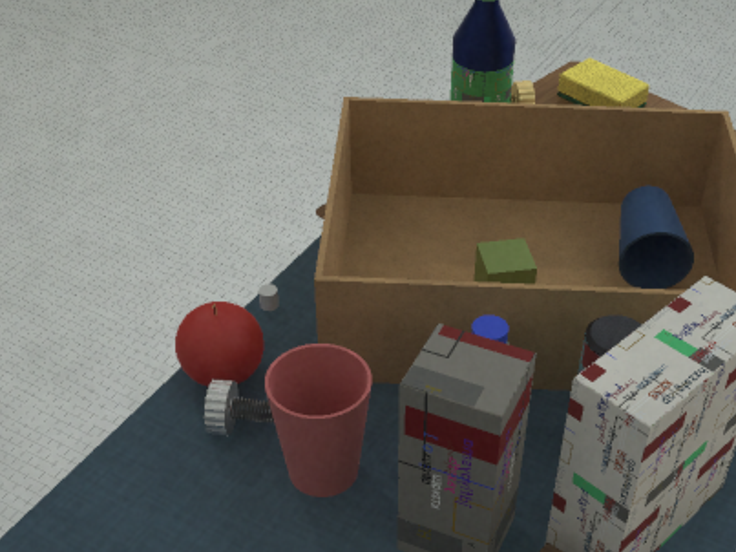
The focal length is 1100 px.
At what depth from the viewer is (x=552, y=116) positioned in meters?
1.162

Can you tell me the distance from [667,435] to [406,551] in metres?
0.241

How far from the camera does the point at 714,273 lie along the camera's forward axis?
1.129 m

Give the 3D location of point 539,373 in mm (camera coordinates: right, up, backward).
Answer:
(156, -89, -993)

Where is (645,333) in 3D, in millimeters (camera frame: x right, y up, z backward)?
(198, -41, -775)

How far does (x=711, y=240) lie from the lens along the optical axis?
1.161 metres

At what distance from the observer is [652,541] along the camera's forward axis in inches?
33.09

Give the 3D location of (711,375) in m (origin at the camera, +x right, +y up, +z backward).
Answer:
(0.236, -0.068, -0.742)

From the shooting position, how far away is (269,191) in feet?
9.114

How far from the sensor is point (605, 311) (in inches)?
37.04

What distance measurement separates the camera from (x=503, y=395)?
2.422ft

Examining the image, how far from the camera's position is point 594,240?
1.174 meters

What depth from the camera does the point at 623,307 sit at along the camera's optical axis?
93.7cm
